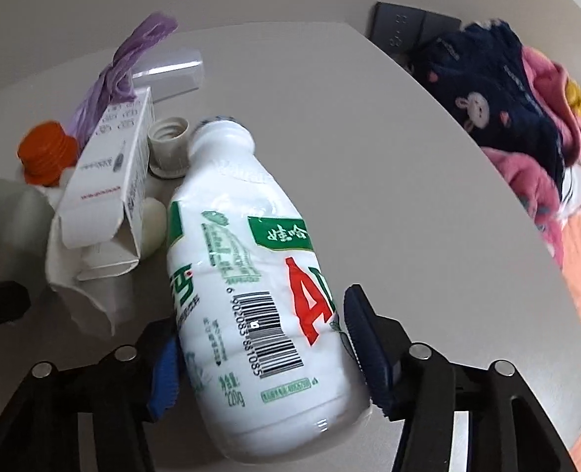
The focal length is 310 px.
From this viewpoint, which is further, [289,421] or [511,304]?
[511,304]

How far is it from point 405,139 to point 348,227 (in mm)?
94

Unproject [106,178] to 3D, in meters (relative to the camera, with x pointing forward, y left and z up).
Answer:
(0.089, 0.063, 0.019)

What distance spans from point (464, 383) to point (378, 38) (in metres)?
0.443

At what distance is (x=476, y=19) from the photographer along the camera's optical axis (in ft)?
1.143

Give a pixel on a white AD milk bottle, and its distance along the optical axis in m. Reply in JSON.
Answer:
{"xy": [253, 281], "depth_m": 0.092}

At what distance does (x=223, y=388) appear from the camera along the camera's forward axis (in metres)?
0.074

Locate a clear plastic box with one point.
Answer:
(174,76)

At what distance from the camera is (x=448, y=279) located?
5.67 inches

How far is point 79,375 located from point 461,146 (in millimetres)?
263

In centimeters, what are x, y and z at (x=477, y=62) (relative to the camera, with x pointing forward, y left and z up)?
(30.3, -25.8, 22.8)

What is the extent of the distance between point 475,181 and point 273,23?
294 mm

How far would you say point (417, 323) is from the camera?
0.131 metres

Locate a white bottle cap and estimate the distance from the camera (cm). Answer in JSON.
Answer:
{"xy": [169, 145], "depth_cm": 14.7}

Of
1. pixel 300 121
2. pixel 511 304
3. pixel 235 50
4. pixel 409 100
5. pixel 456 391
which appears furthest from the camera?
pixel 235 50

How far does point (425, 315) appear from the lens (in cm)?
13.4

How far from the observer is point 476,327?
0.429 ft

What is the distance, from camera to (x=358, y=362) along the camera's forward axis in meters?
0.088

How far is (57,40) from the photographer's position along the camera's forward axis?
22.3 cm

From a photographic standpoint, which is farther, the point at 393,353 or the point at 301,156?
the point at 301,156

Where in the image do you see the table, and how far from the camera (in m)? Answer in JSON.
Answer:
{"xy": [397, 162], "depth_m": 0.185}
